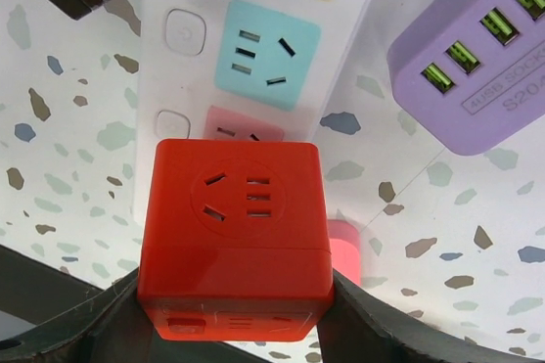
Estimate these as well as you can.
After turning the image a quarter turn counterclockwise, would the green USB ports sit below or above the red cube plug? Answer in JSON. -> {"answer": "above"}
If this photo were flipped top-to-bottom, would the red cube plug appear to the left or right of the green USB ports? Answer in JSON. -> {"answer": "left"}
